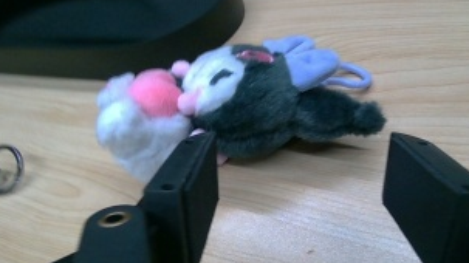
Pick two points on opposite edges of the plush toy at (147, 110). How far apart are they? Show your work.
Physical size ≈ 4.4 cm
Edge pixels: (110, 149), (175, 83)
Size in pixels = √((175 - 110)² + (149 - 83)²) = 93 px
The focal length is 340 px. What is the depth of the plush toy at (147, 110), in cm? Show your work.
Depth = focal length · physical size / size in pixels = 340 · 4.4 / 93 = 16.1 cm
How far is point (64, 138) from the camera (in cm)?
22.2
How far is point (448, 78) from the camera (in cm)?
19.3
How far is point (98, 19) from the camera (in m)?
0.33
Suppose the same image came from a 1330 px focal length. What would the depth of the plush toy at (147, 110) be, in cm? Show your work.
Depth = focal length · physical size / size in pixels = 1330 · 4.4 / 93 = 62.9 cm
